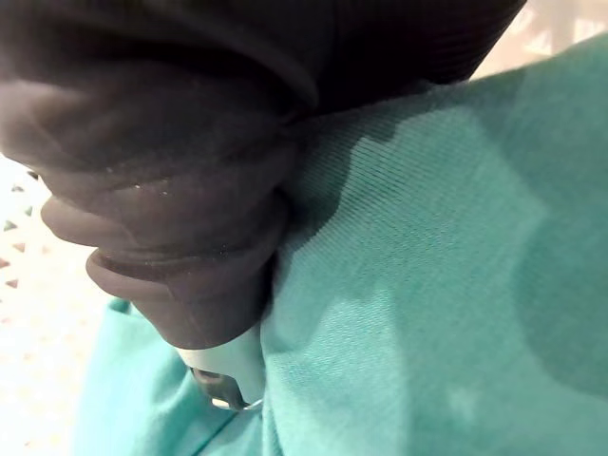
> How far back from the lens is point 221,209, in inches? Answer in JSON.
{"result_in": 2}
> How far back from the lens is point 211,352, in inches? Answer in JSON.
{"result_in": 3}
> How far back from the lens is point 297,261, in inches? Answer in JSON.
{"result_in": 3}
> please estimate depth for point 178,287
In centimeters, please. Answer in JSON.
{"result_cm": 6}
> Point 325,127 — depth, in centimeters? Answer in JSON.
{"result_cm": 6}
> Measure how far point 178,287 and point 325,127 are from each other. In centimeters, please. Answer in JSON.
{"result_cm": 5}
